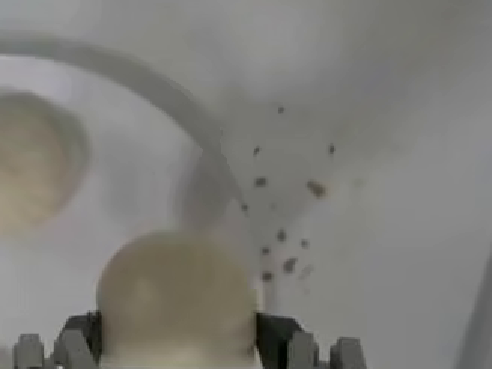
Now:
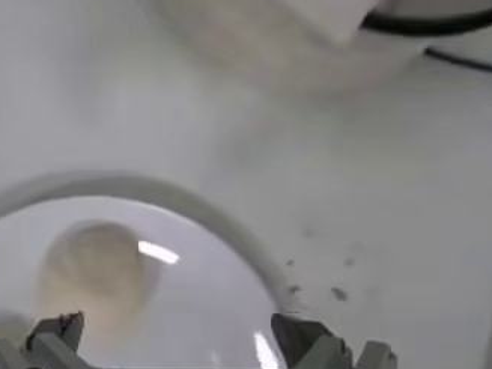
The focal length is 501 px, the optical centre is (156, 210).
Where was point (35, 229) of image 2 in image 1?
out of view
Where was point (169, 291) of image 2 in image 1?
[101, 177]
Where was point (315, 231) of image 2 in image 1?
[286, 106]
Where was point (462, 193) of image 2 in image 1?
[468, 61]
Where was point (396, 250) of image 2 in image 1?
[385, 131]
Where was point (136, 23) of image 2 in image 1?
out of view
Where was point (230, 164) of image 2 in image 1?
[179, 22]
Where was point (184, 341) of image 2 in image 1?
[122, 241]
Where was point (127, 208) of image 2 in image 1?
[39, 71]
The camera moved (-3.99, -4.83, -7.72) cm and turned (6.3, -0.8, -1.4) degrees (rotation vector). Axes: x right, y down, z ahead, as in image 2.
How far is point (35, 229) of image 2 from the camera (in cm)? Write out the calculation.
Same point in image 1: out of view, so can't triangulate
Depth ~ 36.7 cm
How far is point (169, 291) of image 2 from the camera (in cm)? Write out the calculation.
Same point in image 1: (101, 177)
Lens distortion: small
Without the rotation = (101, 177) rotated by (-6.3, 0.8, 1.4) degrees = (108, 231)
Parallax in x = 108 - 169 = -61 px
Pixels from centre = 108 - 156 = -48 px
Depth = (focal length * move right - pixels from centre * move ahead) / parallax = (501 * (-3.99) - (-48) * (-7.72)) / (-61) = (-1998.99 - 370.56) / (-61) = -2369.55 / (-61) = 38.8 cm
